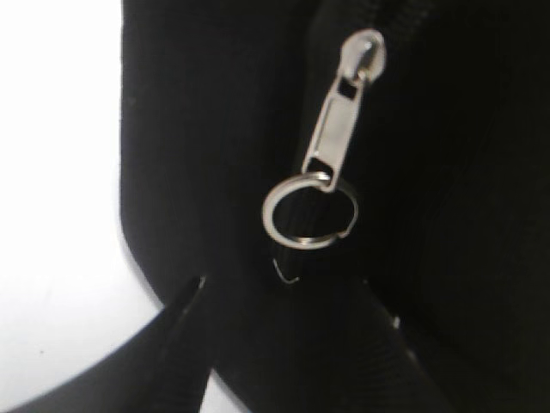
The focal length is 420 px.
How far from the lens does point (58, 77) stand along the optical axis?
11.09 inches

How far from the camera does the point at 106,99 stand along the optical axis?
27.5 cm

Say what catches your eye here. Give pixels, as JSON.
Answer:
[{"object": "black bag", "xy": [197, 128]}]

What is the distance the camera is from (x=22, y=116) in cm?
25.2

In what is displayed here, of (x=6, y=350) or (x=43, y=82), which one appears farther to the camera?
(x=43, y=82)

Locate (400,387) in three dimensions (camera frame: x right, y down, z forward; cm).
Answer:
(2.3, 3.5, 7.8)

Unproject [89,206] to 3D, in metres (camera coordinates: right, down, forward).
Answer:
(-0.096, 0.006, 0.217)

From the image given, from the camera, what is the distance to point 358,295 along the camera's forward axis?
108 mm

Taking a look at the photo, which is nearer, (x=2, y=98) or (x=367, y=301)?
(x=367, y=301)

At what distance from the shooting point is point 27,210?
21.0 cm

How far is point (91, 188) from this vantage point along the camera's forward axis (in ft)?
0.739

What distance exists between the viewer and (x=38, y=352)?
167 millimetres

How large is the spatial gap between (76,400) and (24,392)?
120mm

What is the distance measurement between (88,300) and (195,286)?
10.1 cm

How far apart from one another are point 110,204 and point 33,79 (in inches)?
4.75

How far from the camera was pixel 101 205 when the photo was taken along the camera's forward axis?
0.719 feet

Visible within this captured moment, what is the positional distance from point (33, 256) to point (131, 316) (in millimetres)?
54

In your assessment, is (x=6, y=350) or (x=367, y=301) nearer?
(x=367, y=301)
